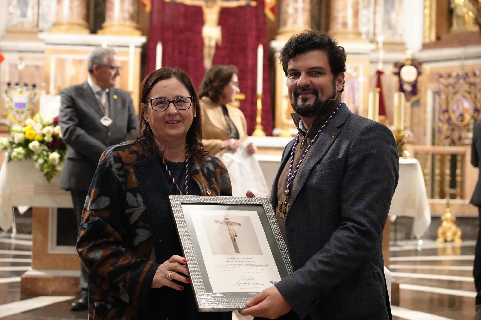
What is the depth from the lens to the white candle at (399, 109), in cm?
518.8
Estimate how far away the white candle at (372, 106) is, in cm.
534.8
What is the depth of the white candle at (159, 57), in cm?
612.5
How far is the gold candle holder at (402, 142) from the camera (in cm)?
510.9
